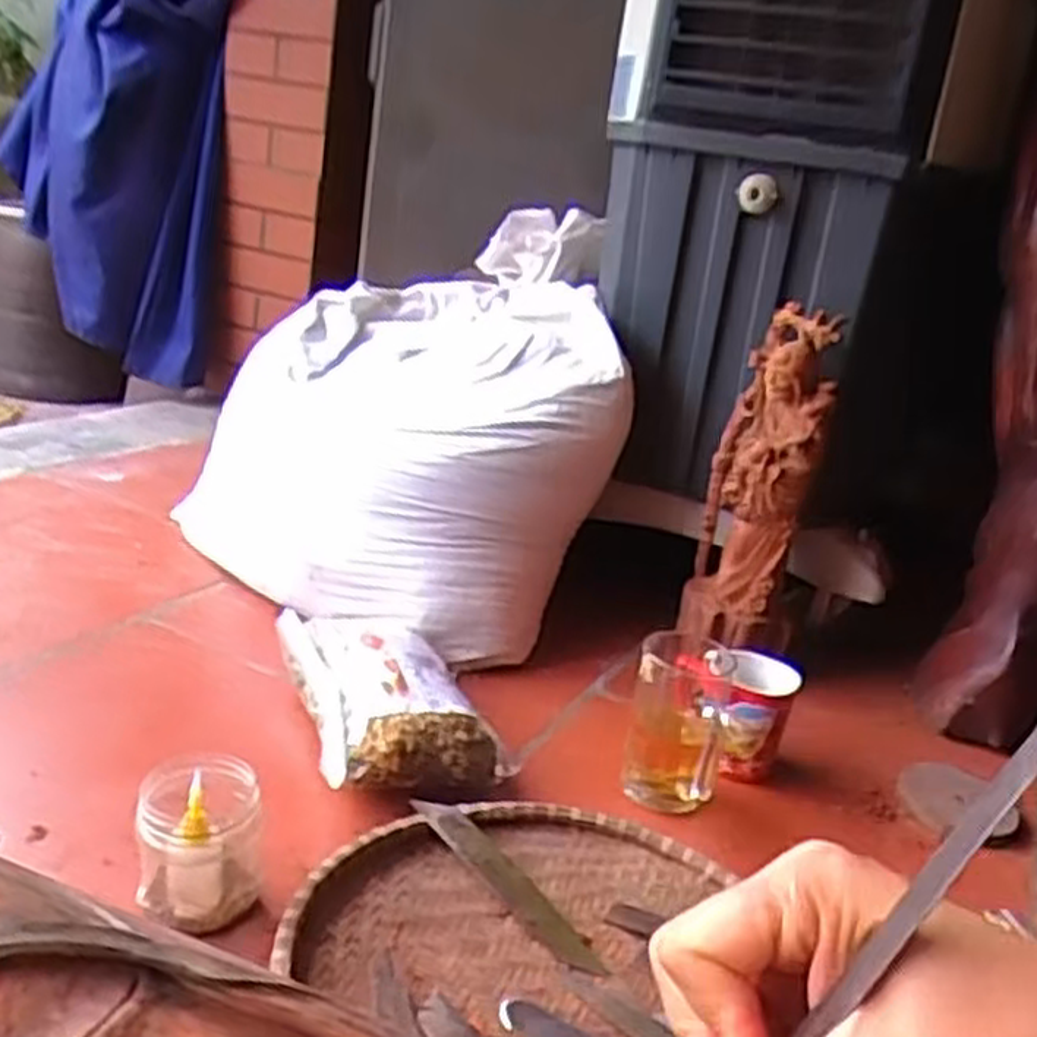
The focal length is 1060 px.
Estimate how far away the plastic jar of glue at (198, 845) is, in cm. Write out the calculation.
Endpoints: (198, 756), (198, 935)
Physical size ~ 11.1 cm
Size in the image = 935 - 756 = 179 px
Distance = focal length * physical size / size in the image = 1060 * 11.1 / 179 = 65.7 cm
